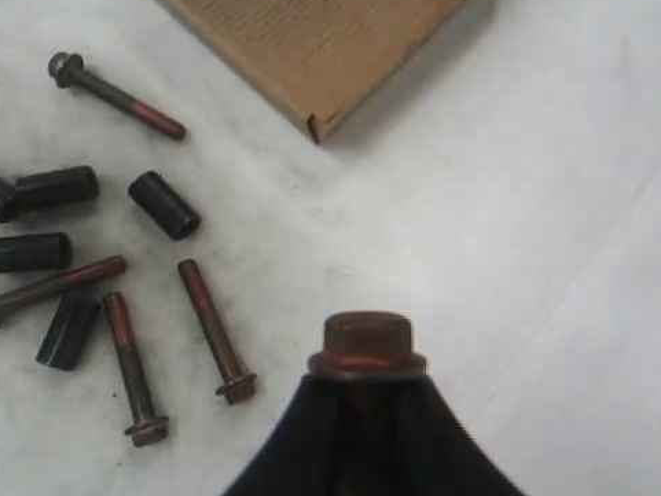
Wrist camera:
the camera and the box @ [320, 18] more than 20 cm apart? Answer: Yes.
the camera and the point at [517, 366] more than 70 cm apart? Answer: No.
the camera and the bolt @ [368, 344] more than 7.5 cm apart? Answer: Yes.
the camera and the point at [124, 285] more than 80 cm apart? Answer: No.
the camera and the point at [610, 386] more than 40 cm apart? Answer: No.
